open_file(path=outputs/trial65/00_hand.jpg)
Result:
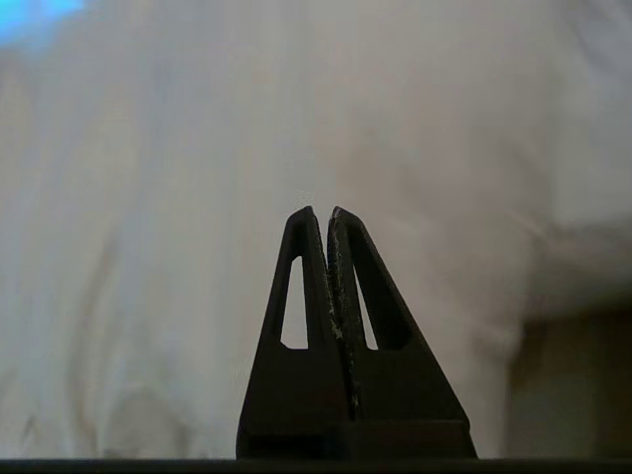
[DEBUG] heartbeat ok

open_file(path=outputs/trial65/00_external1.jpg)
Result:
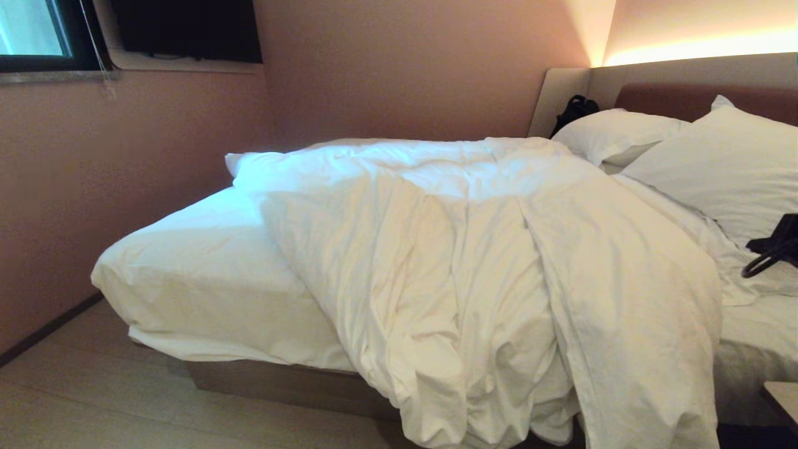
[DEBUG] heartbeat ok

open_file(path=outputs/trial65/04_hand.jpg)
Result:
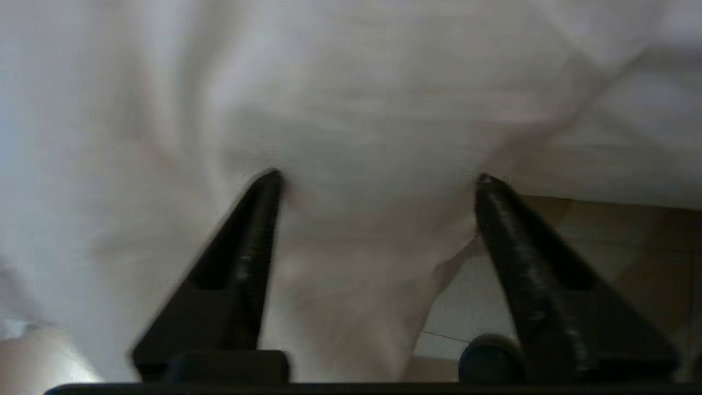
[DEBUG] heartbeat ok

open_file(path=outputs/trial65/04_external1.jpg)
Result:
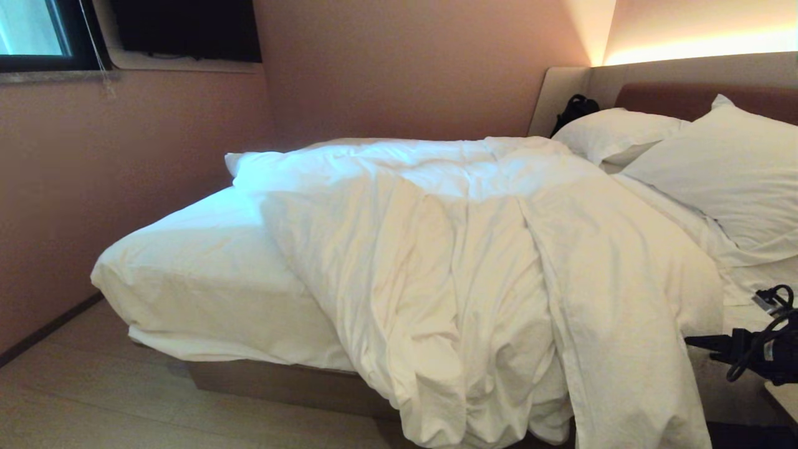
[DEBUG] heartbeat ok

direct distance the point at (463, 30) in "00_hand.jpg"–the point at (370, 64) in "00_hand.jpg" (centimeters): 6.6
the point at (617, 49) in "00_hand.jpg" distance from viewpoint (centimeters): 31.1
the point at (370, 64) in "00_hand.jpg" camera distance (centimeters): 28.9
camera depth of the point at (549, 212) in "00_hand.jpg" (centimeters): 32.4
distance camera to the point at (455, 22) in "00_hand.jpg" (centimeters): 28.9
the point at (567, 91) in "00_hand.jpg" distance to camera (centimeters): 32.1
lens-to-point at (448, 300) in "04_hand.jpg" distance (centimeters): 66.3
